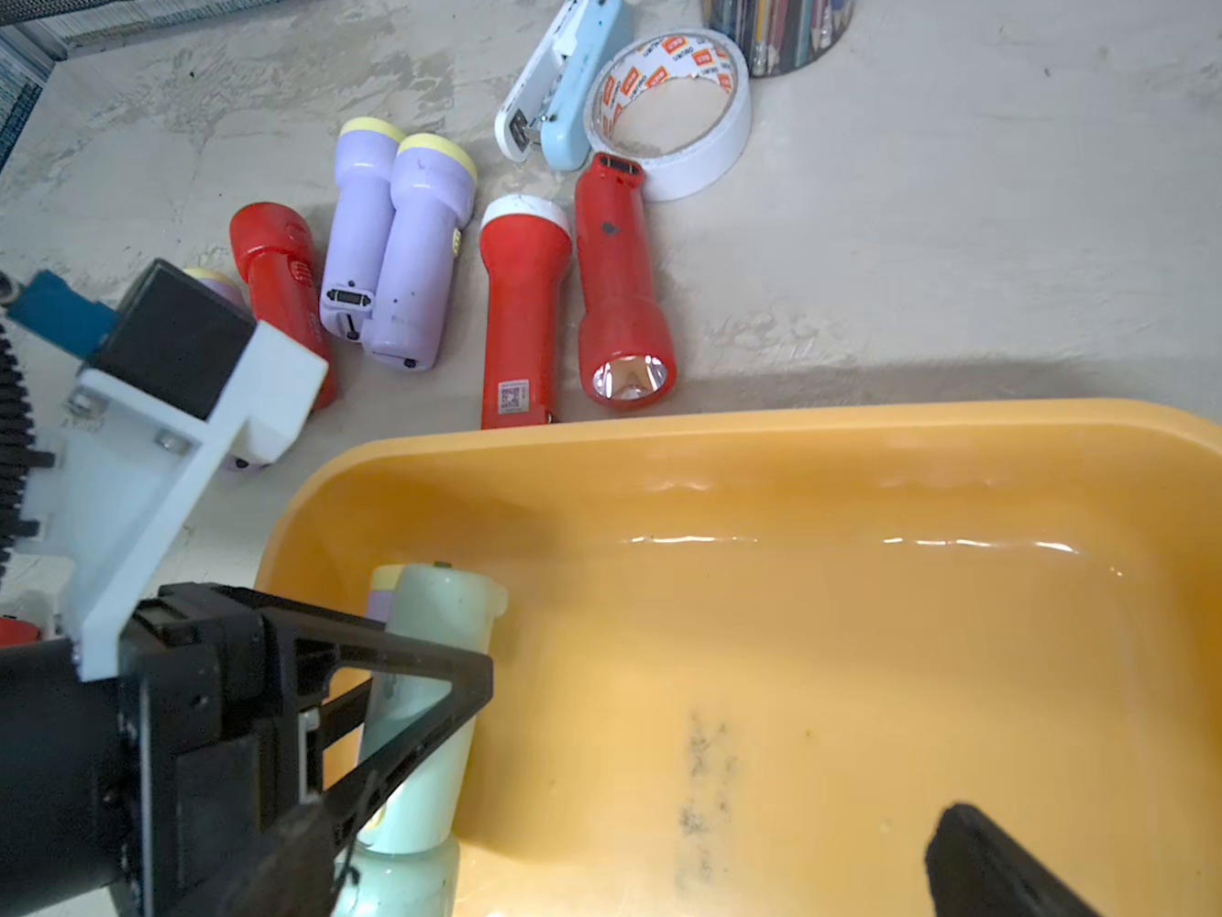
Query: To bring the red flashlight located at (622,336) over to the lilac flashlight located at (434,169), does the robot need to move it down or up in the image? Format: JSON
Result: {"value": "up"}
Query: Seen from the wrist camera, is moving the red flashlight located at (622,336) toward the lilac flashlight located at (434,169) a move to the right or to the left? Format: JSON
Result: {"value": "left"}
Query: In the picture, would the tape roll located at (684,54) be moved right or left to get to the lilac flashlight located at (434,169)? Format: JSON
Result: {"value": "left"}
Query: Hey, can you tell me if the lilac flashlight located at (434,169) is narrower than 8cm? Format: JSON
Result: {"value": true}
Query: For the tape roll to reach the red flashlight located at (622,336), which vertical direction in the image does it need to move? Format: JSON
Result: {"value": "down"}
